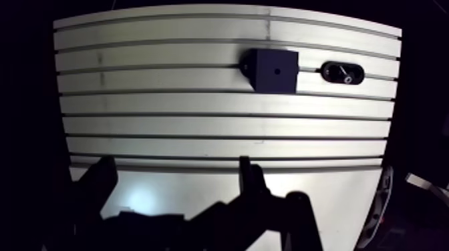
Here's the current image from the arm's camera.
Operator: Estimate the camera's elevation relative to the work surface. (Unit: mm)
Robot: 507
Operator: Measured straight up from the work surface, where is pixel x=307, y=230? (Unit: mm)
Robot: 432
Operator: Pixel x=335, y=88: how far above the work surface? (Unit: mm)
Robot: 0
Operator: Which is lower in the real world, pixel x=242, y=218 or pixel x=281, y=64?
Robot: pixel x=281, y=64
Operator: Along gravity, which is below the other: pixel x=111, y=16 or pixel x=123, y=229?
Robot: pixel x=111, y=16
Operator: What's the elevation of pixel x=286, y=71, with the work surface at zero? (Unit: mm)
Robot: 70
